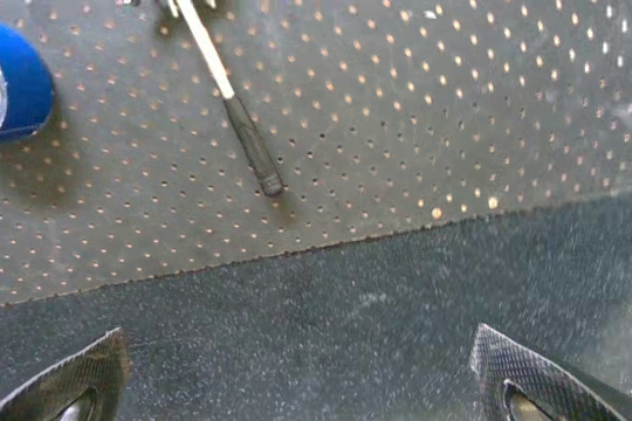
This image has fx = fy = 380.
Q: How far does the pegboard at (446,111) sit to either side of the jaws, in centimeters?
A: Right 11.6cm.
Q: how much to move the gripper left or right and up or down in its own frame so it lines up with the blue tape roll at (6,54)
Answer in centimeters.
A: Left 20.3cm, then up 4.7cm.
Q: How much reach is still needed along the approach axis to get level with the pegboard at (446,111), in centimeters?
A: 24.7cm.
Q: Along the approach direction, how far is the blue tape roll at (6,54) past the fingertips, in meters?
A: 0.201m.
